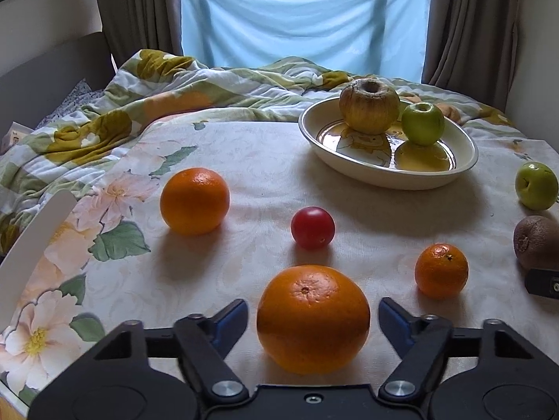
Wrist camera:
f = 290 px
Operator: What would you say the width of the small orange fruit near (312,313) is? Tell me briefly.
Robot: Just about 51 mm.
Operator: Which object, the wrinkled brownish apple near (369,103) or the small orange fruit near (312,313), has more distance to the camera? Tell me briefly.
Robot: It's the wrinkled brownish apple.
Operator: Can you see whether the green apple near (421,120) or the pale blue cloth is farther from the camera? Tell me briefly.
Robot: My answer is the pale blue cloth.
